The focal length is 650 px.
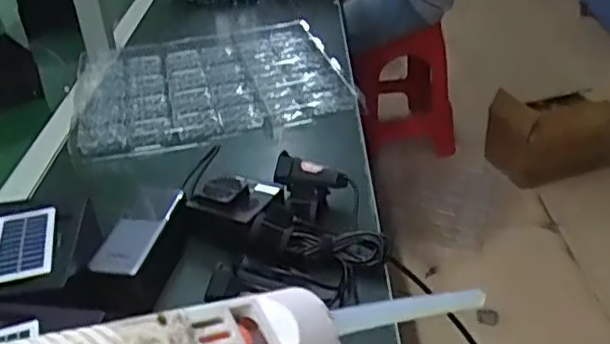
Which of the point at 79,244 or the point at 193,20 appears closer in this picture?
the point at 79,244

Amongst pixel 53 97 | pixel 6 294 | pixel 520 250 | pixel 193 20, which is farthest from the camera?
pixel 520 250

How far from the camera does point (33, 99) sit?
3.193 ft

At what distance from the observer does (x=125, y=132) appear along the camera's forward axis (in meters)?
0.85

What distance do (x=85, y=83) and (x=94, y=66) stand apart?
61mm

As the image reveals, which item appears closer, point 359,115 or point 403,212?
point 359,115

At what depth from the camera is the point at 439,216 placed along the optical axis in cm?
191.3

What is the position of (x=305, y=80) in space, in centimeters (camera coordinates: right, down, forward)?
(0.1, -13.6, 96.0)

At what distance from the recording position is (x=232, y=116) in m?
0.88

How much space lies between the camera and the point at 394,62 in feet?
7.28

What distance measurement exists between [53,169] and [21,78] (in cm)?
24.7

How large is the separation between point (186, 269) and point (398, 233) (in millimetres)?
1423

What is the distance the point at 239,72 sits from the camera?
1011 mm

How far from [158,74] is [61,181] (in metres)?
0.28

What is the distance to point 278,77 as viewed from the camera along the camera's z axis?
38.67 inches

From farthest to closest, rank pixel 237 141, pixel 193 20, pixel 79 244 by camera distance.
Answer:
1. pixel 193 20
2. pixel 237 141
3. pixel 79 244

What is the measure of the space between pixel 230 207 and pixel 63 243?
0.512 feet

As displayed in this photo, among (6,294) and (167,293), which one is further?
(167,293)

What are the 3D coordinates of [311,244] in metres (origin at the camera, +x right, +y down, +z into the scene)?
(0.006, 0.070, 0.625)

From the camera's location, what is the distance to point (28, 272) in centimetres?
52.5

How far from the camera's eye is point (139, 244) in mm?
588

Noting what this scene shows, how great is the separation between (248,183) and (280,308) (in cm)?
42.3

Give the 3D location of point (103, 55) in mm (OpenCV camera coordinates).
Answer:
(-327, -189, 1051)
